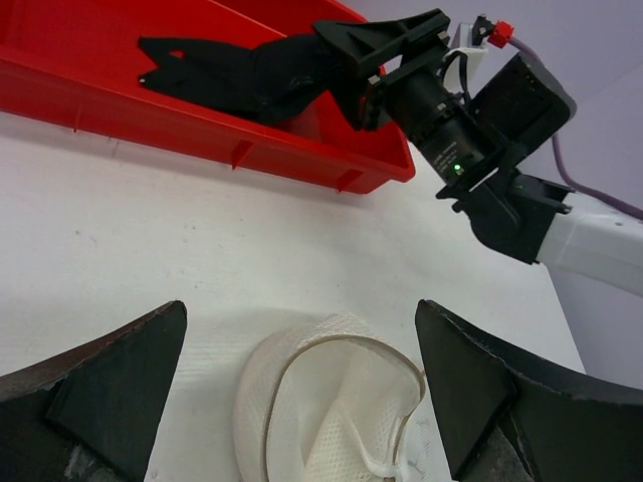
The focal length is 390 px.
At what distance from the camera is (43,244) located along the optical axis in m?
0.29

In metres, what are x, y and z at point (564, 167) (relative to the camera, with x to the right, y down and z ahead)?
(0.503, -0.164, 0.826)

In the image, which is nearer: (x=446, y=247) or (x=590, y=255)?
(x=590, y=255)

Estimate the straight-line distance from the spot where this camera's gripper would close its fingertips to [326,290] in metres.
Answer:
0.28

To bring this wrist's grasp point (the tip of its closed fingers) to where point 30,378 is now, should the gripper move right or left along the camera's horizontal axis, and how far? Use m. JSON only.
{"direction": "left", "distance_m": 0.053}

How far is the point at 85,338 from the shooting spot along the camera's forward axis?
27.9cm

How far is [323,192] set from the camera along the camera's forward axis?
19.29 inches

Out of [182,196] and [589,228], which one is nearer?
[589,228]

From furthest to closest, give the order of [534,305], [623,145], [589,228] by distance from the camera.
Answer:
[623,145], [534,305], [589,228]

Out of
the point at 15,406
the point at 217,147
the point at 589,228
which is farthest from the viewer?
the point at 217,147

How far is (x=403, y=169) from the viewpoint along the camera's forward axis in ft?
1.56

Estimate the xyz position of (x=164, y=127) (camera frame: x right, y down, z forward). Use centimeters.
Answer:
(-14.6, -10.4, 34.7)

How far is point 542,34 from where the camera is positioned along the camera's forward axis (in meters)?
0.67

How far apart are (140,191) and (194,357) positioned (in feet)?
0.51

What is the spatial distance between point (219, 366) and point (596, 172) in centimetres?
83.0

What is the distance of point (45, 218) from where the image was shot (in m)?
0.29

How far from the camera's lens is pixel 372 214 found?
1.744 feet

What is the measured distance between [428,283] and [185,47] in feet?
1.38

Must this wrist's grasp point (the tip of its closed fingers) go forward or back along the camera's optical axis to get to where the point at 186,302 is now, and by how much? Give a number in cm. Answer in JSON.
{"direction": "forward", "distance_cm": 18.4}

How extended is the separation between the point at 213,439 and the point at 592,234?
0.33 m

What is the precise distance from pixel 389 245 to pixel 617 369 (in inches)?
20.90

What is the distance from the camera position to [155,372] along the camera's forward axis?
119mm

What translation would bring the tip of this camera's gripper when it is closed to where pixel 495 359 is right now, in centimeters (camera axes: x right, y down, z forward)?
(4.7, 0.2, -5.9)

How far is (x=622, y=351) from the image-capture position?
704 mm

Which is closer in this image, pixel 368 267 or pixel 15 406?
pixel 15 406

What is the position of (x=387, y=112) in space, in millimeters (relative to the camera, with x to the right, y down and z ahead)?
(59, -131, 390)

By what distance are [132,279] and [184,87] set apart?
0.22 m
